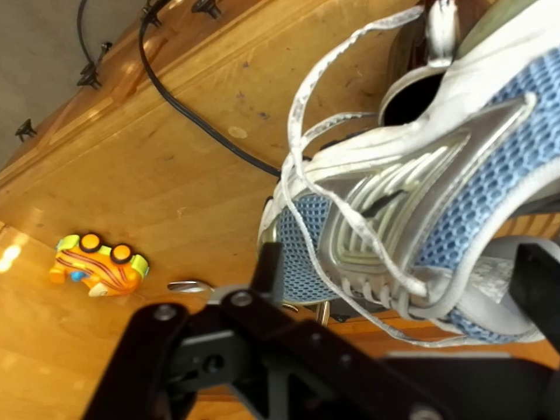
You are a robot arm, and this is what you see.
What's the camera depth reading for the orange toy seen at [97, 267]?
61.8 cm
Camera-to-point [200, 51] range?
34.3 cm
Which of point [242, 367] and point [33, 40] is at the front, depth-wise?
point [242, 367]
Taking point [406, 371] as the reference, how far behind it is point [235, 352] in depth?
3.1 cm
